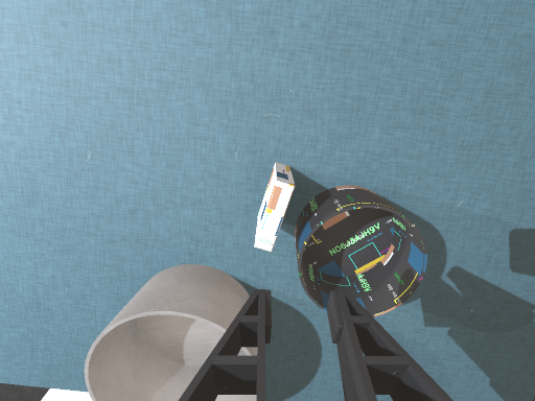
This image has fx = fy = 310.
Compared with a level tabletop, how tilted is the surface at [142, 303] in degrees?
roughly 85°
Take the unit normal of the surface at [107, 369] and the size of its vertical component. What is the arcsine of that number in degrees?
roughly 5°
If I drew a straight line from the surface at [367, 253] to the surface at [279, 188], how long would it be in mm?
roughly 147 millimeters
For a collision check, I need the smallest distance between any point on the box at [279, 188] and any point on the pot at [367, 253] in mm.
roughly 23 millimeters
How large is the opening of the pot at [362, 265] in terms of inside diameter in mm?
roughly 102 millimeters
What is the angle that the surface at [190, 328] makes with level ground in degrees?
roughly 0°
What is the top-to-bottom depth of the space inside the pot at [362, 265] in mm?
roughly 62 millimeters
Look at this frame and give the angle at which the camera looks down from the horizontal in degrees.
roughly 72°
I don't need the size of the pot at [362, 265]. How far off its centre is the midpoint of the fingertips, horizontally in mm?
roughly 87 millimeters
